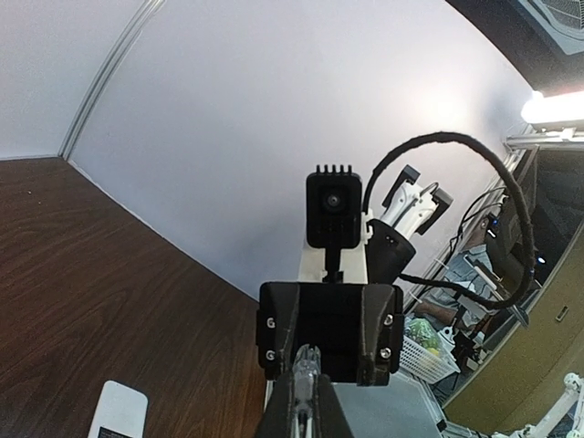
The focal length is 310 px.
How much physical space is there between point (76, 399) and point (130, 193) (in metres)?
0.59

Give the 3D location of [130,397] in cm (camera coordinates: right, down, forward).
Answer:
(-18.7, 18.7, 26.8)

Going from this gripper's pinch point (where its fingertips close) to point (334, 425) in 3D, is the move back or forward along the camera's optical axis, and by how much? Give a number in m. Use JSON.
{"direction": "back", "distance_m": 0.030}

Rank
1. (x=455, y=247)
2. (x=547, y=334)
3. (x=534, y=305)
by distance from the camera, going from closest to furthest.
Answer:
1. (x=455, y=247)
2. (x=547, y=334)
3. (x=534, y=305)

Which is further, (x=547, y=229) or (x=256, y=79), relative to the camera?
(x=547, y=229)

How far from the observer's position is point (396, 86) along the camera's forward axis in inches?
26.50

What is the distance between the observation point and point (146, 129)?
0.68 metres

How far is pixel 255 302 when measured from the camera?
706mm

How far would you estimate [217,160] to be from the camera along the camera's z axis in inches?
27.69

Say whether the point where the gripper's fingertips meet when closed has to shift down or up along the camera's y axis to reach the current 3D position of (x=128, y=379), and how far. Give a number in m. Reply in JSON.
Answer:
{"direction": "down", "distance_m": 0.133}

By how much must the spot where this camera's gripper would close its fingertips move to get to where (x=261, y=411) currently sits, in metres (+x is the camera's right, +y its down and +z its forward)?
(-0.058, 0.221, 0.308)

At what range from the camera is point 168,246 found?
661mm

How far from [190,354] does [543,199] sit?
13.033 ft

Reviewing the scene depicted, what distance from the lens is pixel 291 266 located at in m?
0.76

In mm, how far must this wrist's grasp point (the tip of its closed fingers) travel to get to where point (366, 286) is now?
105

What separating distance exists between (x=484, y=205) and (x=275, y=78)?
0.62 meters

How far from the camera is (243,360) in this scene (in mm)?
485

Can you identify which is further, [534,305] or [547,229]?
[547,229]

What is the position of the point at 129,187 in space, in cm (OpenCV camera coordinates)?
(-44.2, -10.4, 70.9)

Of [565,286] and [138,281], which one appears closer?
[138,281]

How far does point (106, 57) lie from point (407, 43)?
30.70 inches

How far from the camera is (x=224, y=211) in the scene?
727mm

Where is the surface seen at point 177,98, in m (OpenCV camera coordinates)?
(-0.300, -0.318, 0.670)

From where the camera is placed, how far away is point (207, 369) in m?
0.41

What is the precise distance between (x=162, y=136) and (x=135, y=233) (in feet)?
0.82

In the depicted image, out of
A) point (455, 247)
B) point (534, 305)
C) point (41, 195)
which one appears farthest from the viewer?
point (534, 305)

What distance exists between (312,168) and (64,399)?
64.7cm
